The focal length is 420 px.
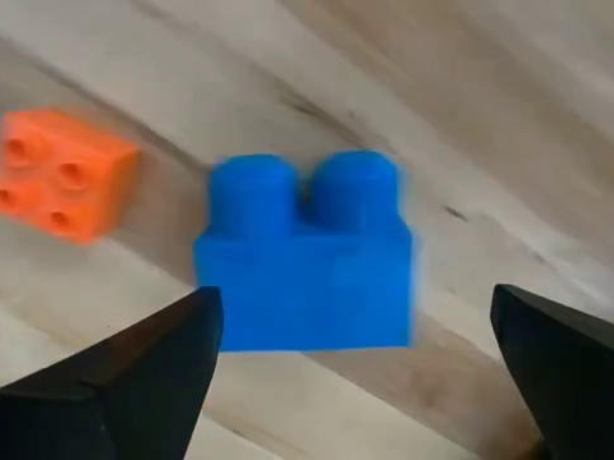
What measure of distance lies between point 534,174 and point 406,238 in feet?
0.196

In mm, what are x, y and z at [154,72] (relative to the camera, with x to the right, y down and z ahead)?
(-49, -51, 134)

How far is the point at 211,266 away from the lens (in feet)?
0.410

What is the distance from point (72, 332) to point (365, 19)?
0.161 meters

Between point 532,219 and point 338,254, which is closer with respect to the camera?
point 338,254

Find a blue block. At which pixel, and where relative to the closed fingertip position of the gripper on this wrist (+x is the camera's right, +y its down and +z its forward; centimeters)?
(305, 270), offset (-1.5, -0.6, 1.6)

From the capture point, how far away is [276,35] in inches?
5.10

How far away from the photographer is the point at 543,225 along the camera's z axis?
0.151 m

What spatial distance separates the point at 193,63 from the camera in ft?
0.436

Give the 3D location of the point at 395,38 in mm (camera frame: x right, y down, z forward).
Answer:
(28, -61, 130)

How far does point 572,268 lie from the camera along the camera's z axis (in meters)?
0.157

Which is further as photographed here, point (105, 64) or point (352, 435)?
point (352, 435)

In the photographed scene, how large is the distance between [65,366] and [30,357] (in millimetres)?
136

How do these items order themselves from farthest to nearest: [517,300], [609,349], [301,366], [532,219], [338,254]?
1. [301,366]
2. [532,219]
3. [338,254]
4. [517,300]
5. [609,349]

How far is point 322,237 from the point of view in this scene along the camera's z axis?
122mm

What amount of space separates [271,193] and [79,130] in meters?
0.065

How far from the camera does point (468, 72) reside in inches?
5.22

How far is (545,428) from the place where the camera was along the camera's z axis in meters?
0.083
